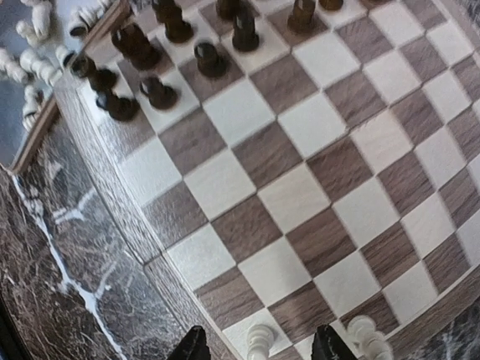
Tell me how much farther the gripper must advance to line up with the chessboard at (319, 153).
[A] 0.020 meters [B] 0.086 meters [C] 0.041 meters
B
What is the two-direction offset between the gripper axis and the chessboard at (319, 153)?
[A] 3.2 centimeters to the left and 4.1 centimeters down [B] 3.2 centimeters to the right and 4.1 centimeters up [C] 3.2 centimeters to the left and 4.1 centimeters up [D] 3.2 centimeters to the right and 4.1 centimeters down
B
